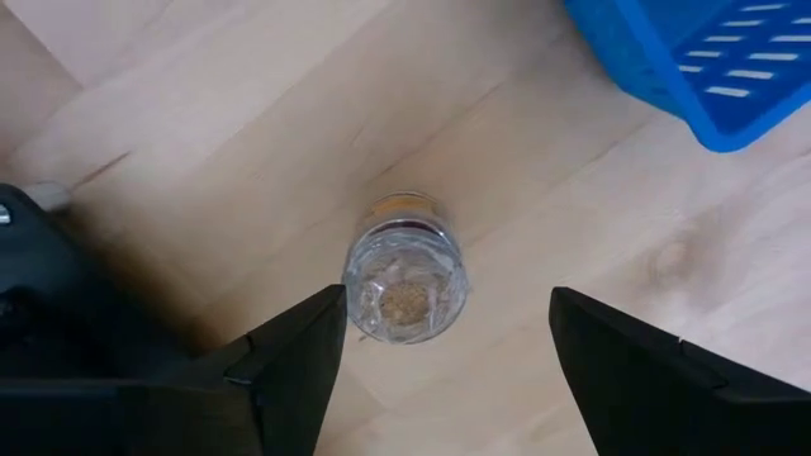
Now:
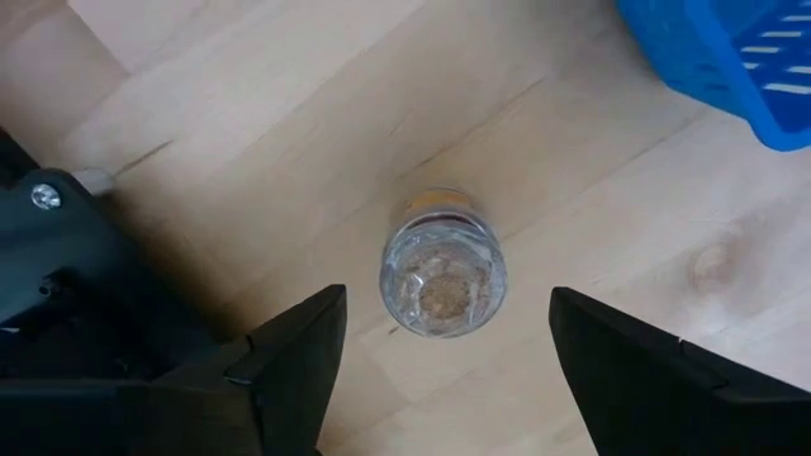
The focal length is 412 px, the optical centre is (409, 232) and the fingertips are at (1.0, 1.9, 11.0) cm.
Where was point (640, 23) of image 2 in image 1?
[591, 29]
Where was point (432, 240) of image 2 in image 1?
[392, 247]
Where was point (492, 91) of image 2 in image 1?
[453, 96]
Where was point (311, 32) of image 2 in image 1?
[272, 39]
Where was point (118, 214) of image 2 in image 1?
[76, 229]
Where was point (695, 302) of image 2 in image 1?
[658, 298]
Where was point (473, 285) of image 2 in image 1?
[432, 291]
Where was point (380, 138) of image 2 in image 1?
[344, 145]
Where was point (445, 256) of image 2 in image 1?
[403, 263]
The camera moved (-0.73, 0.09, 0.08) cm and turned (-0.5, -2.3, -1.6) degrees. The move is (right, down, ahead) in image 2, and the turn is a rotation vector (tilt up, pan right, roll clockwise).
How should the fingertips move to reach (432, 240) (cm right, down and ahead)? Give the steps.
Match in image 1: (392, 247)
Lens distortion: small
Corrected for the turn = (392, 247) rotated by (0.5, 2.3, 1.6) degrees = (408, 243)
Shift in x = 408 - 432 = -24 px
Pixels from centre = 408 - 409 = -1 px
Depth = (focal length * move right - pixels from centre * move ahead) / shift = (412 * (-0.73) - (-1) * 0.08) / (-24) = (-300.76 - (-0.08)) / (-24) = -300.68 / (-24) = 12.5 cm
Right of the camera = (x - centre x) * depth / focal length = (432 - 409) * 12.5 / 412 = 0.7 cm
Down from the camera = (y - centre y) * depth / focal length = (240 - 232) * 12.5 / 412 = 0.2 cm
From the fingertips = (right, down, depth) - fingertips = (0.7, 0.2, 12.5) - (1.0, 1.9, 11.0) = (-0.3, -1.7, 1.5) cm
Between the fingers? no
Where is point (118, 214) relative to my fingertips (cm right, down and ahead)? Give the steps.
Match in image 1: (76, 229)
Lens distortion: small, but the point shifts too little to triangulate reliably
Depth ≈ 17.6 cm
Right of the camera ≈ -12.6 cm
Down from the camera ≈ -0.8 cm
From the fingertips = (right, down, depth) - fingertips = (-12.6, -0.8, 17.6) - (1.0, 1.9, 11.0) = (-13.6, -2.7, 6.6) cm
Between the fingers? no
